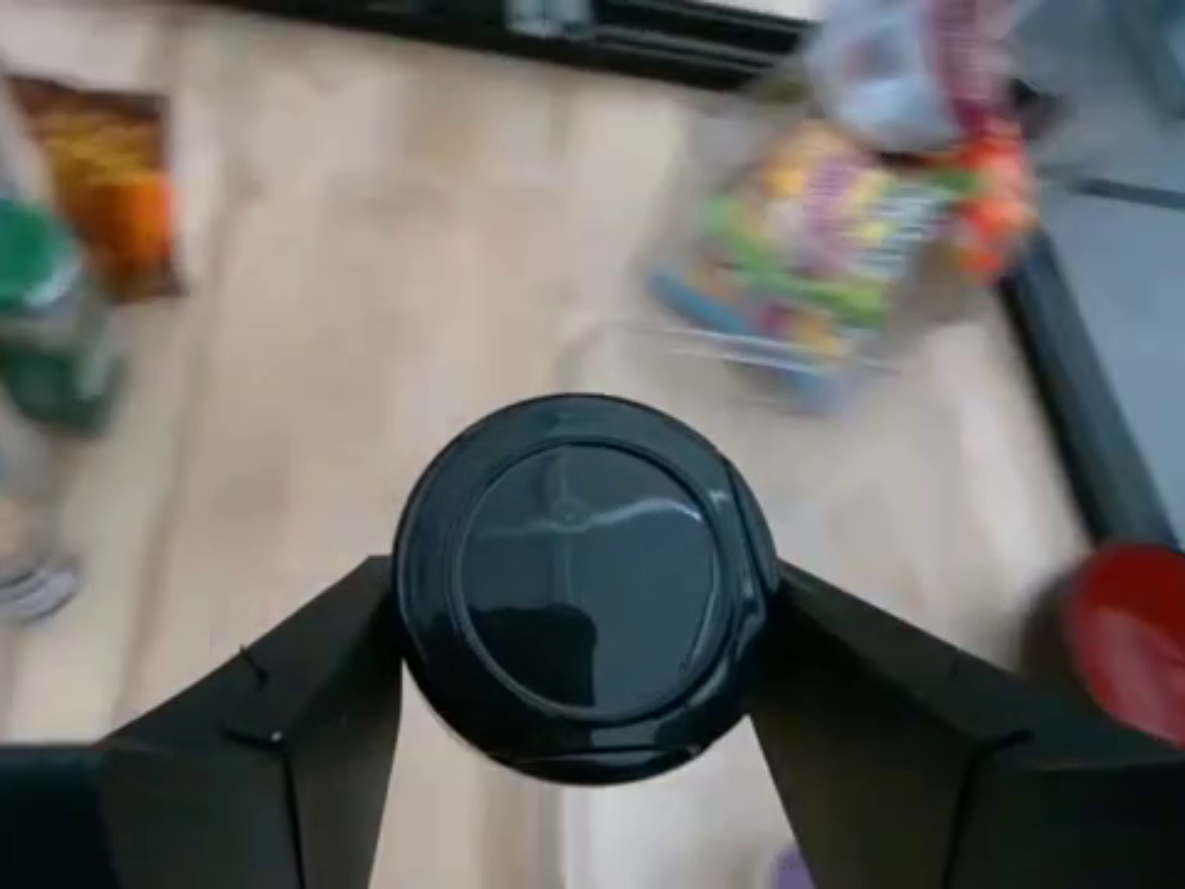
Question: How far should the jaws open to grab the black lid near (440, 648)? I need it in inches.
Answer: Just about 1.7 inches.

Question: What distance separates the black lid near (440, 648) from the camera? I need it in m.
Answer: 0.089 meters or so.

